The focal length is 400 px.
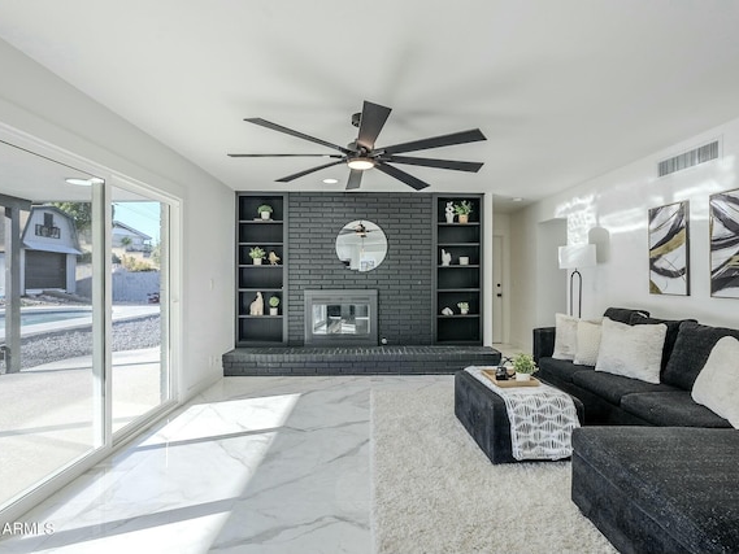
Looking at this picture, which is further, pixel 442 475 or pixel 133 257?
pixel 133 257

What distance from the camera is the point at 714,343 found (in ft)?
8.89

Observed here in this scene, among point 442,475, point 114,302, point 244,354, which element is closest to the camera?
point 442,475

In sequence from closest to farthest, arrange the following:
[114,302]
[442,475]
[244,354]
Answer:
[442,475] → [114,302] → [244,354]

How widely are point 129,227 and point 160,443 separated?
1.73 meters

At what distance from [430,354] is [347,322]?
1322 mm

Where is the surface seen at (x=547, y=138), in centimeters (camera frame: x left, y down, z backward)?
(-153, -119, -340)

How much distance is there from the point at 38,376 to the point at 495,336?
6602 millimetres

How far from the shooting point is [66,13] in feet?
6.05

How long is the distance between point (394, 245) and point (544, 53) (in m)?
3.82

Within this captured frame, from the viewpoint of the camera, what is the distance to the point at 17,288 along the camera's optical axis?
2.27 metres

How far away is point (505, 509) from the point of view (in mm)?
2114

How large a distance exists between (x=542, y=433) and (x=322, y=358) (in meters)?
3.04

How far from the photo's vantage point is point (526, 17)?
5.95ft

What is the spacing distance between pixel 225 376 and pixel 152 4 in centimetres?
423

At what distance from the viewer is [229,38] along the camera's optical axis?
2015 millimetres

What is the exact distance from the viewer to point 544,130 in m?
3.22

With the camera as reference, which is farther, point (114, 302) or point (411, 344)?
point (411, 344)

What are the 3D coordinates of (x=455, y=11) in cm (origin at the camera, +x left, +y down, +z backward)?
(-38, -119, -178)

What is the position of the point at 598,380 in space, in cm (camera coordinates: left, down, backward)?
(-183, 83, -316)

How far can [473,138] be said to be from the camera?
8.25 feet

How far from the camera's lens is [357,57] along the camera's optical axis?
2.17m

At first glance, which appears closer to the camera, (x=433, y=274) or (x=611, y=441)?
(x=611, y=441)
